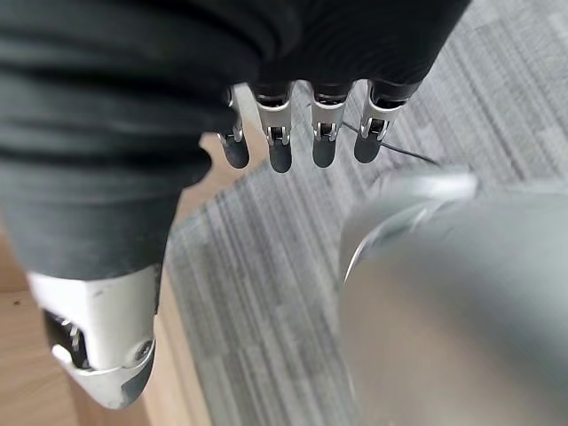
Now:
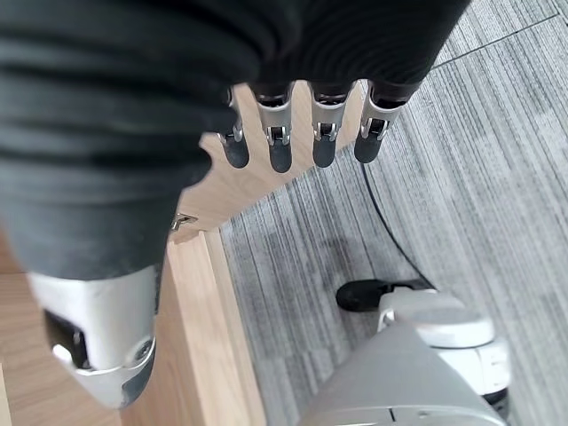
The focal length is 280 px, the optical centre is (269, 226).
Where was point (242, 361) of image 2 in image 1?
[182, 363]
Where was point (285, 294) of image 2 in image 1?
[220, 298]
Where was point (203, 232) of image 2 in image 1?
hidden
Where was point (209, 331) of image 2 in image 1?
hidden
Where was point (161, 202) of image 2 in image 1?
on the gripper
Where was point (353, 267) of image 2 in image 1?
[276, 269]
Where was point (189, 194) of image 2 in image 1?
hidden
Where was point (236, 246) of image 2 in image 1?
[175, 257]
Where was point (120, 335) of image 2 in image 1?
on the gripper
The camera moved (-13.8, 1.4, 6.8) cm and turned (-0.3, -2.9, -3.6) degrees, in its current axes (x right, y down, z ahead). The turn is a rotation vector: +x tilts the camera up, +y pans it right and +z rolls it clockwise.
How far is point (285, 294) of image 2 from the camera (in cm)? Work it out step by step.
Match in image 1: (220, 298)
Lens distortion: small
With the camera's turn undone = (220, 298) rotated by (0.3, 2.9, 3.6) degrees = (230, 293)
Disparity in x = 230 - 285 = -55 px
Pixels from centre = 230 - 269 = -39 px
Depth = (focal length · move right - pixels from centre · move ahead) / disparity = (280 · (-13.8) - (-39) · 6.8) / (-55) = (-3864 - (-265.2)) / (-55) = -3598.8 / (-55) = 65.4 cm
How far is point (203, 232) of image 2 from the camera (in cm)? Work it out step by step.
Match in image 1: hidden, so can't triangulate
Depth ≈ 67.0 cm
